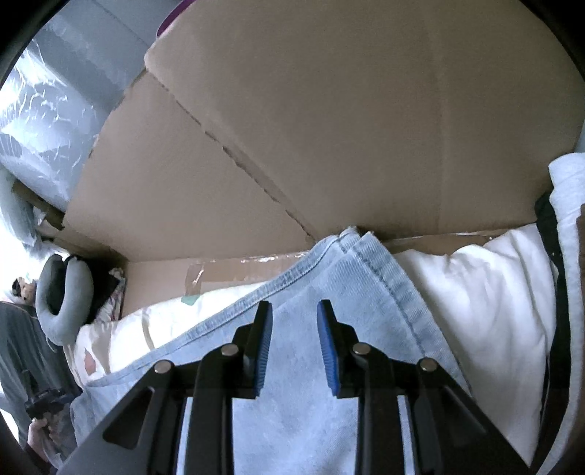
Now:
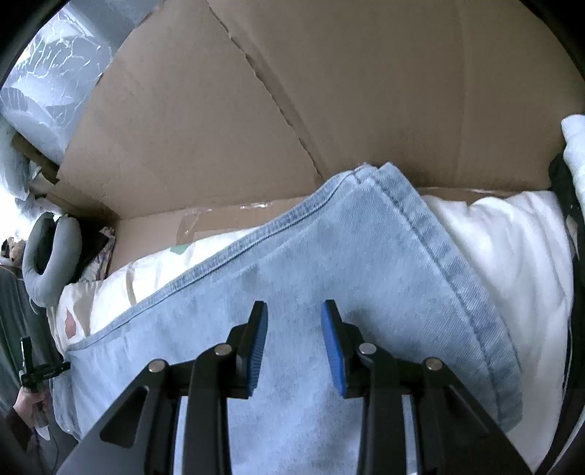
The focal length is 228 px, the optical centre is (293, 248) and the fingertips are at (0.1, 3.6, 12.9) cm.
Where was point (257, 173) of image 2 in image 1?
[252, 236]
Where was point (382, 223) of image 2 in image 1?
[364, 289]
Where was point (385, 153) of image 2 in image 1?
[367, 217]
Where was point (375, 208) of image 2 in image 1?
[357, 277]
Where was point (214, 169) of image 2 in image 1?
[212, 233]
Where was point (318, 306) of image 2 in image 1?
[313, 359]
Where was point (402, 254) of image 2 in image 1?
[382, 317]
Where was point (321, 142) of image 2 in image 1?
[306, 213]
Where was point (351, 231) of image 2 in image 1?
[338, 296]
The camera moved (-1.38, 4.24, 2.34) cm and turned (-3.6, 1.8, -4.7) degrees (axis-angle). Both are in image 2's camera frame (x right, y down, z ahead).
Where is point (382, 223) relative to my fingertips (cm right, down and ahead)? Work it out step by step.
Match in image 1: (364, 289)
Lens distortion: too large to triangulate
Depth ~ 15.2 cm
Right of the camera ~ 6.3 cm
Down from the camera ~ -1.8 cm
Offset = (right, down, depth) - fingertips = (6.3, -1.8, 15.2) - (0.1, 3.6, 12.9) = (6.2, -5.4, 2.3) cm
Between the fingers? no
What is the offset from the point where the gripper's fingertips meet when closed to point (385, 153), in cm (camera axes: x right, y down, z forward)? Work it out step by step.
Match in image 1: (367, 217)
Lens distortion: too large to triangulate
Depth ~ 15.7 cm
Right of the camera ~ 7.3 cm
Down from the camera ~ -7.5 cm
Offset = (right, down, depth) - fingertips = (7.3, -7.5, 15.7) - (0.1, 3.6, 12.9) = (7.2, -11.1, 2.8) cm
Between the fingers? no
